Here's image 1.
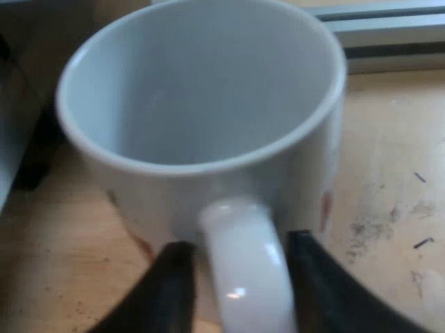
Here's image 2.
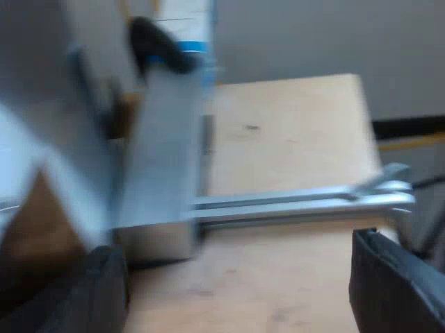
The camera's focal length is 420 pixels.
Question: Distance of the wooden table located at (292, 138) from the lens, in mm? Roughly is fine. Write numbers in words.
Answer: five hundred ninety-five millimetres

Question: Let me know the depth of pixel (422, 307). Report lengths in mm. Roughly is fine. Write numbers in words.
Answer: seventy-seven millimetres

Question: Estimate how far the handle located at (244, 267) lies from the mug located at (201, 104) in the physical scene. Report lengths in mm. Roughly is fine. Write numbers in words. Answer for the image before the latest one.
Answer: ninety-three millimetres

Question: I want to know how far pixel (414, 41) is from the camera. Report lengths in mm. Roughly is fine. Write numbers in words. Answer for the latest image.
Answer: one thousand two hundred forty-three millimetres

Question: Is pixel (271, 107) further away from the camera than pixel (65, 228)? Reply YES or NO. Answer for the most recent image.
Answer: YES

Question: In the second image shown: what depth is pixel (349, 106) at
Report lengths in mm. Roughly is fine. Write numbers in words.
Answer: six hundred twenty-four millimetres

